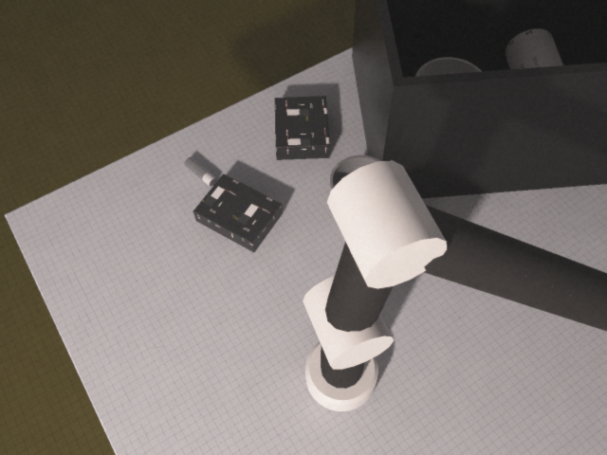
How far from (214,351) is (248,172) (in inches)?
9.91

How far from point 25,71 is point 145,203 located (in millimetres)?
1383

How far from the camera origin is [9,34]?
2.063m

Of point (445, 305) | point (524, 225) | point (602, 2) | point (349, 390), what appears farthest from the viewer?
point (602, 2)

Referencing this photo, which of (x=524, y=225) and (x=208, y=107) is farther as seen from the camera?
(x=208, y=107)

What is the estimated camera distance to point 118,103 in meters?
1.913

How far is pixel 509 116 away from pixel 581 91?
7.6 centimetres

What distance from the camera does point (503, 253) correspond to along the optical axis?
1.511ft

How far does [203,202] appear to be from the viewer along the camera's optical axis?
814mm

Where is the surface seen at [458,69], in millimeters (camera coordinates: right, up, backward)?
(202, 206, -842)

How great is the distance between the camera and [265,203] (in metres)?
0.812

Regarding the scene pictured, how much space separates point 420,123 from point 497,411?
1.070 ft

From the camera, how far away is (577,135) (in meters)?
0.748

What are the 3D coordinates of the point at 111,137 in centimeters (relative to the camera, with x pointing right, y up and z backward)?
(-55.1, 25.7, -185.0)

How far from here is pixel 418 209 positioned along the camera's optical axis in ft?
1.385

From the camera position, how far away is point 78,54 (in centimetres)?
201.5

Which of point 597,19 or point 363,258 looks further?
point 597,19

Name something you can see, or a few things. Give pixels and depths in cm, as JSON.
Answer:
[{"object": "box", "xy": [238, 212], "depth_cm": 80.6}]
